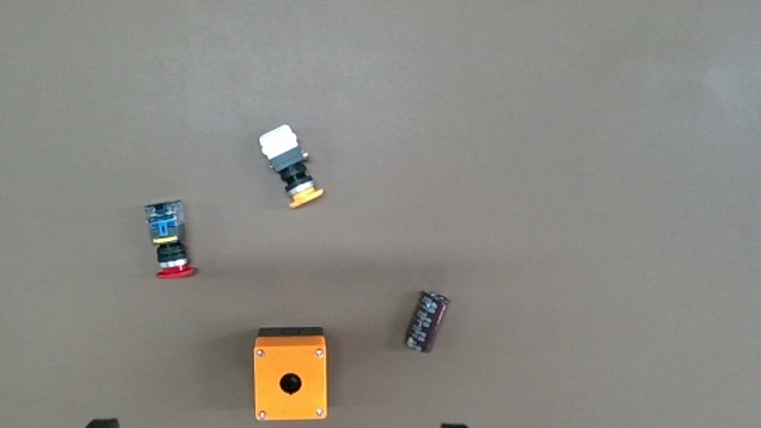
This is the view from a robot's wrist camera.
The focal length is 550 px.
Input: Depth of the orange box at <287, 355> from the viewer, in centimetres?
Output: The camera is 53.9 centimetres from the orange box at <287, 355>.
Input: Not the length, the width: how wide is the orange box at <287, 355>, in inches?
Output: My estimate is 2.8 inches.
